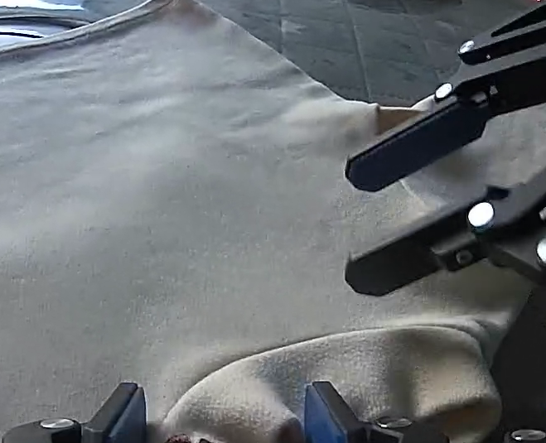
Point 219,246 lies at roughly 22.6 cm from the camera.
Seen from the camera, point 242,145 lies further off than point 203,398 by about 12.0 cm.
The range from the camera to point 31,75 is 33.0 cm.
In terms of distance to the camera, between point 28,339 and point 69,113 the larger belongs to point 69,113.
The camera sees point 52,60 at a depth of 34.8 cm.
